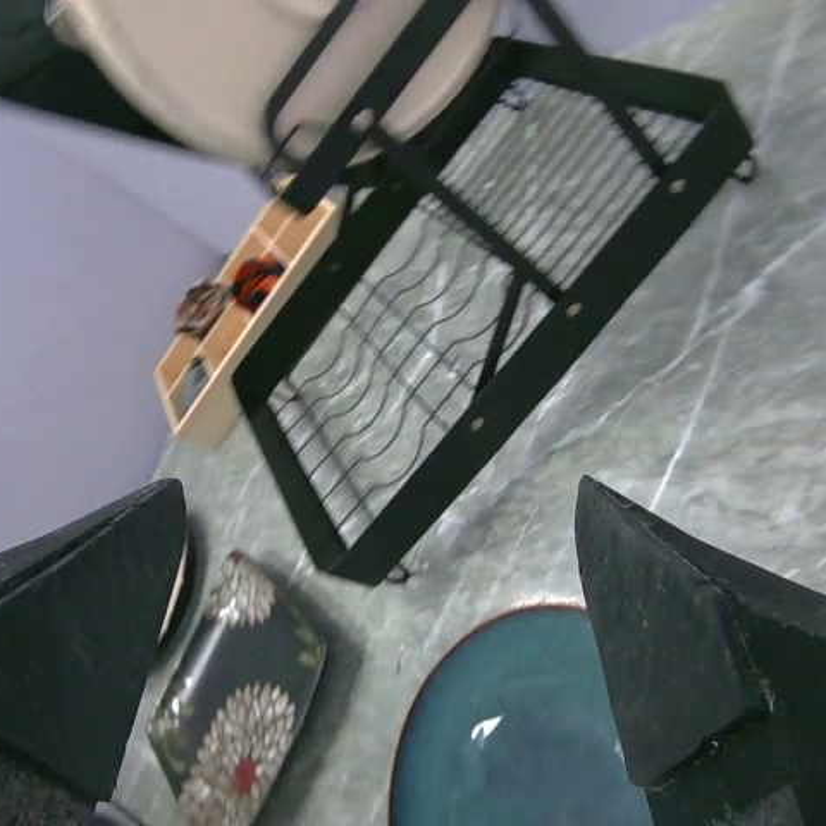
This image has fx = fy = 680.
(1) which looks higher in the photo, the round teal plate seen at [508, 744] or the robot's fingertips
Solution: the robot's fingertips
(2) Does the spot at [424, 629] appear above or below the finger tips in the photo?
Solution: below
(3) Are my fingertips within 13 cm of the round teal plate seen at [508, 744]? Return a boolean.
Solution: false
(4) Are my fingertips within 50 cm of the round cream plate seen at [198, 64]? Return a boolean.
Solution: true
